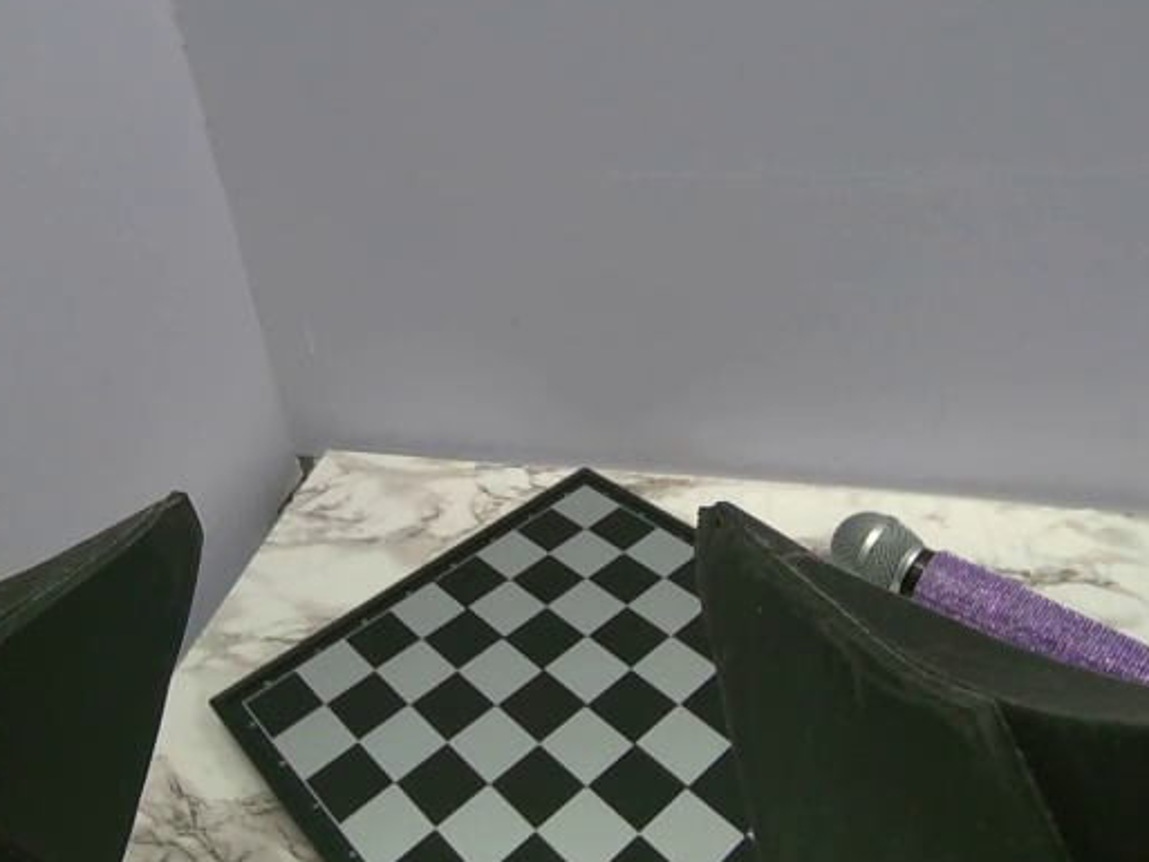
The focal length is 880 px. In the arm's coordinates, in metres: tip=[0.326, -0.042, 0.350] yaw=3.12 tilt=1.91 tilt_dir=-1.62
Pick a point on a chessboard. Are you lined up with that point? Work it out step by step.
Chessboard: pixel (498, 751)
Spot straight below the gripper: below the image
Gap right in the image ≈ -0.009 m
Gap up in the image ≈ 0.195 m
Image right, in the arm's axes = (cos(yaw), sin(yaw)) = (cos(3.12), sin(3.12)) = (-1.000, 0.022)
Image up, in the arm's axes = (-sin(yaw), cos(yaw)) = (-0.022, -1.000)
Move = gap right × image right + gap up × image up = -0.009 × (-1.000, 0.022) + 0.195 × (-0.022, -1.000) = (0.005, -0.195) m
New position = tip + move = (0.326, -0.042) + (0.005, -0.195) = (0.331, -0.237) m
Length of the move = √(0.005² + (-0.195)²) = 0.195 m
Lined up (within 0.02 m)? 0.195 ≥ 0.02, so no
